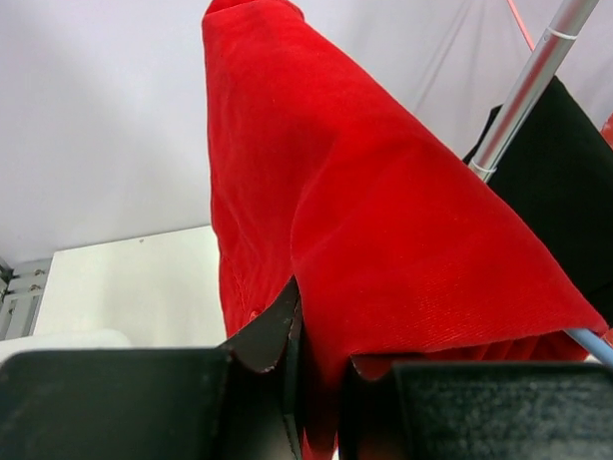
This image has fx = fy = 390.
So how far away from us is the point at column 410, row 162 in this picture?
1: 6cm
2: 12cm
2
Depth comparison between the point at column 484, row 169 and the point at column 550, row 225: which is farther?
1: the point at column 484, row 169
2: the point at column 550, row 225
2
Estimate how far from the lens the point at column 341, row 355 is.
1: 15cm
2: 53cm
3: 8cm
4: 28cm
3
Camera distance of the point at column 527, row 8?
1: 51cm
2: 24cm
1
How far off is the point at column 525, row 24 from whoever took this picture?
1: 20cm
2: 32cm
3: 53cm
3
